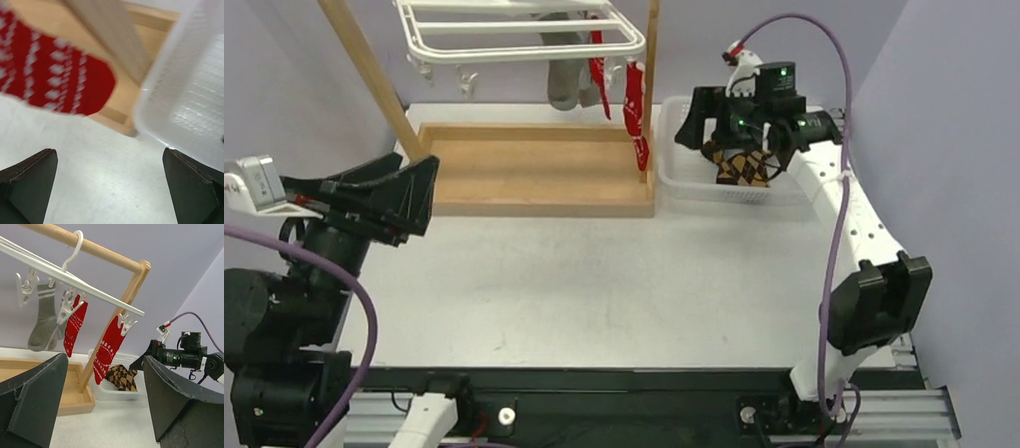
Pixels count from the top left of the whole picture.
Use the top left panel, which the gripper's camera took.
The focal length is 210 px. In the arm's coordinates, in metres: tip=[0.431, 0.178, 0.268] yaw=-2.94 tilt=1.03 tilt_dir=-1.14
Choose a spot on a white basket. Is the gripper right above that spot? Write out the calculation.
White basket: pixel (179, 62)
Where the gripper would land: (156, 149)
Gap right in the image ≈ 0.048 m
Gap up in the image ≈ 0.142 m
Image right, in the arm's axes = (cos(yaw), sin(yaw)) = (cos(-2.94), sin(-2.94)) = (-0.980, -0.200)
Image up, in the arm's axes = (-sin(yaw), cos(yaw)) = (0.200, -0.980)
Move = gap right × image right + gap up × image up = 0.048 × (-0.980, -0.200) + 0.142 × (0.200, -0.980) = (-0.019, -0.149) m
Target = tip + move = (0.431, 0.178) + (-0.019, -0.149) = (0.412, 0.029) m
Length of the move = √((-0.019)² + (-0.149)²) = 0.150 m
Lined up (within 0.02 m)? 0.150 ≥ 0.02, so no
